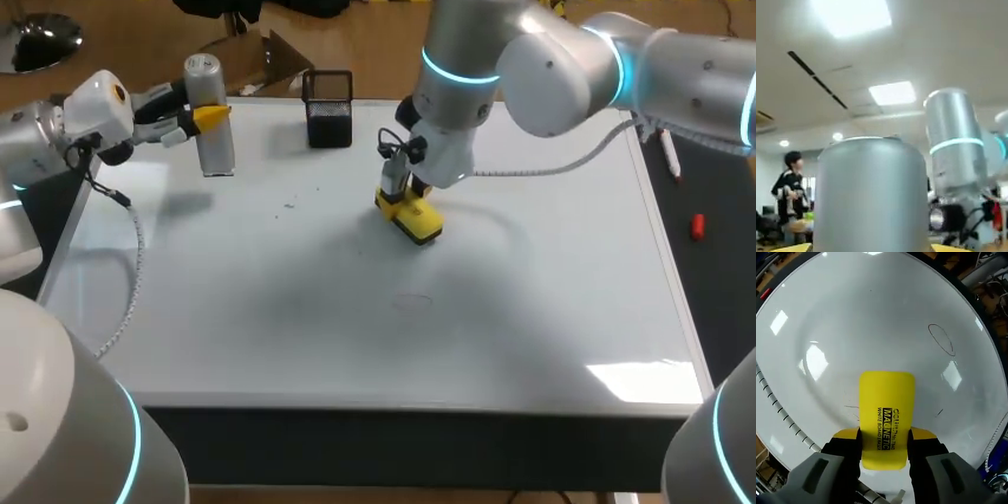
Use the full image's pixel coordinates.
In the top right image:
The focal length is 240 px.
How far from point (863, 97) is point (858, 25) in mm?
1698

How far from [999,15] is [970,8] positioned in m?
0.348

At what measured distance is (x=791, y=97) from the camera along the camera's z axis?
3.470 m

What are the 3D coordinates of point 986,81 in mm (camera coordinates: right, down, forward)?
(1572, -686, 3294)

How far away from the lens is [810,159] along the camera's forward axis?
565.4cm

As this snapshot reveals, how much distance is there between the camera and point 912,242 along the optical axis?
0.264 ft

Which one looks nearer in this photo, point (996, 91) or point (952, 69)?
point (952, 69)

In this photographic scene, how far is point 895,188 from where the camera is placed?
86 mm

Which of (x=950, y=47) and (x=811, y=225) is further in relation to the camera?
(x=950, y=47)

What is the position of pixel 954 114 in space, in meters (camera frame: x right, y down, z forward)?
(0.128, -0.022, 0.402)

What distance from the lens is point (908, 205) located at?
85 millimetres

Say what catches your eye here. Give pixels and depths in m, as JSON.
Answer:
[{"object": "probe", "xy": [872, 205], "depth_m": 0.082}]

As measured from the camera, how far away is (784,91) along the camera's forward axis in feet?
10.752

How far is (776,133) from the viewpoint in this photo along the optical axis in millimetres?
4722

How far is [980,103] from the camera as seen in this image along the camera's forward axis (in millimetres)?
3910

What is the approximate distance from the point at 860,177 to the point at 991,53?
305.8 cm

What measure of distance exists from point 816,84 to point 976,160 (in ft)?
10.088

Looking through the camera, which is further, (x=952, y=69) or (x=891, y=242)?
(x=952, y=69)
